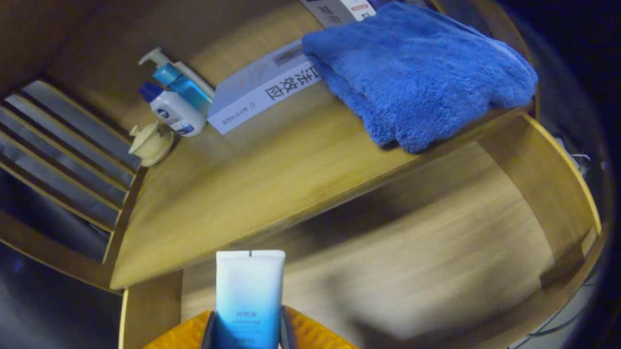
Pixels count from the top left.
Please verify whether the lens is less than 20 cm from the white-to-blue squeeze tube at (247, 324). Yes.
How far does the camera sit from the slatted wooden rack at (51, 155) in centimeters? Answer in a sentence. The camera is 23.6 cm from the slatted wooden rack at (51, 155).
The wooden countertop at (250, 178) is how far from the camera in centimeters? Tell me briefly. About 22.8 cm from the camera.
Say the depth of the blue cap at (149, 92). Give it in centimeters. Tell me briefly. 31.6 cm.
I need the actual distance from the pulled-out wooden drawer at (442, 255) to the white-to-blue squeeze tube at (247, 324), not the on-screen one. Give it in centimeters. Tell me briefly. About 20.2 cm apart.
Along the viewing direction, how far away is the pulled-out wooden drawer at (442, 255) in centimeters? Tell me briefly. Approximately 21.7 cm.
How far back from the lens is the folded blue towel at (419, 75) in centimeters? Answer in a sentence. It's 13.6 cm away.
